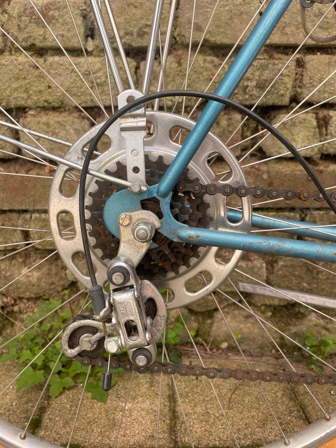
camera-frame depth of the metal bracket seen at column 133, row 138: 0.52 metres.
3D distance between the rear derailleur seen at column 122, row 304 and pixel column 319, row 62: 0.39 metres.
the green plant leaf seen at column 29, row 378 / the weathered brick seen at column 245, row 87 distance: 0.41 metres.
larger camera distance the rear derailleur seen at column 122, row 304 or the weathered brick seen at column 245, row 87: The weathered brick.
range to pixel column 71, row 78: 0.72 metres.
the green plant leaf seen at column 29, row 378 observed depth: 0.67 metres.
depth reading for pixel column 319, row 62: 0.72 metres.
